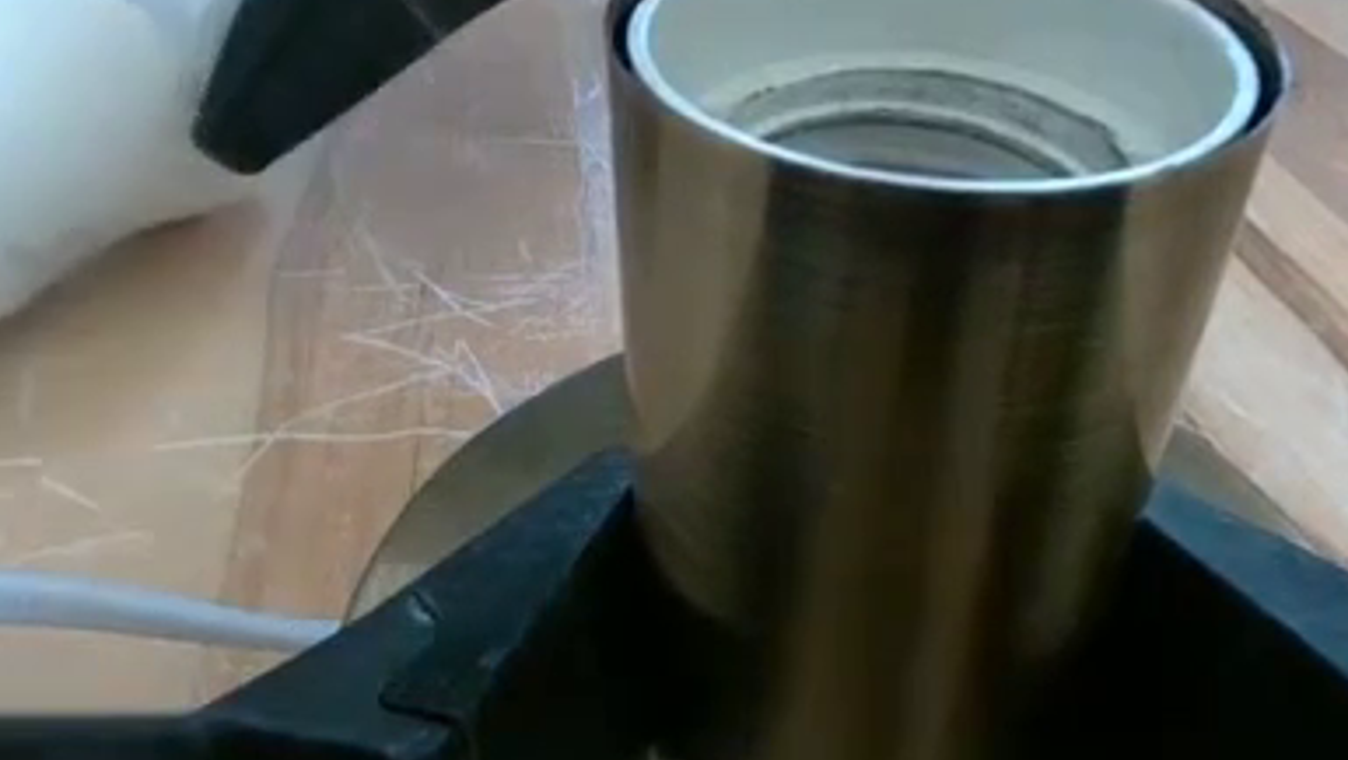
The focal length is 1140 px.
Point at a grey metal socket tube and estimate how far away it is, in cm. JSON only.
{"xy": [943, 103], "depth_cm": 8.7}
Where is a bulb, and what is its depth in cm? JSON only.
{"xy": [8, 152], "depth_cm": 15.9}
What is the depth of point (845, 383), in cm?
6.8
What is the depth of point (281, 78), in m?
0.16
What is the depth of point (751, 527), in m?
0.08
